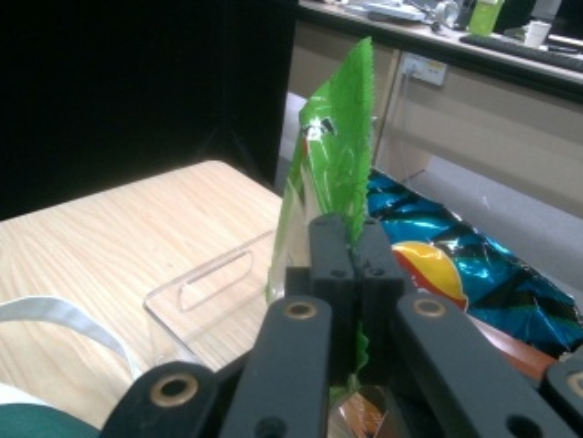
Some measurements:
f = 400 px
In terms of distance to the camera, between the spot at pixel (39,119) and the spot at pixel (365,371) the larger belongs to the spot at pixel (39,119).
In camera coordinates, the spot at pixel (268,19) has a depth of 49.5 in.
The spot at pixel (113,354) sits 13.8 in from the camera.
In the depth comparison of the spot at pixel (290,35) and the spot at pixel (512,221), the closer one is the spot at pixel (290,35).
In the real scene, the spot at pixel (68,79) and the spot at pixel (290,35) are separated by 25.9 in, point to point.
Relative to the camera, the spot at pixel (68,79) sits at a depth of 44.9 in.
